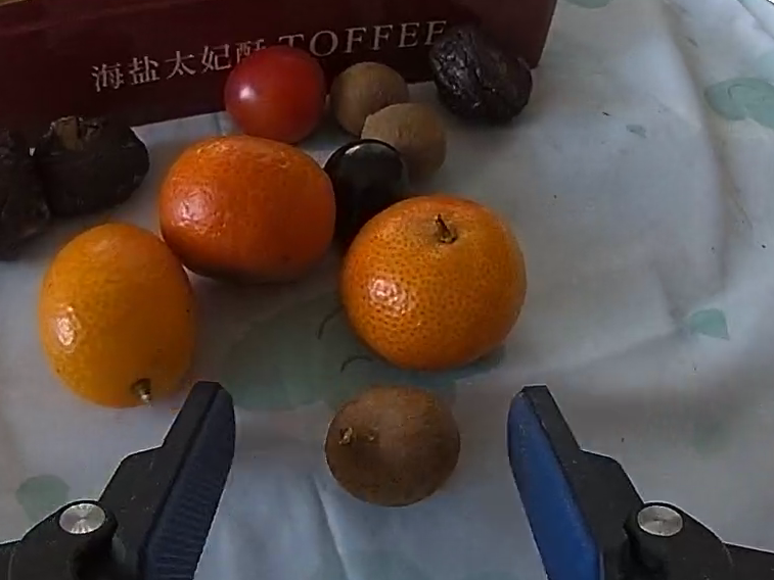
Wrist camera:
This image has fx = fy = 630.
Suppose someone insists the red tomato near 277,87 is not closer to the camera than the brown round fruit near 392,442. Are they right or wrong?

Right.

If y coordinates were measured upward from the bottom edge of the photo, which of the brown round fruit near 392,442 or the red tomato near 277,87 would have the larger y?

The red tomato.

Would it be incorrect to say the red tomato near 277,87 sits farther from the lens than the brown round fruit near 392,442?

No.

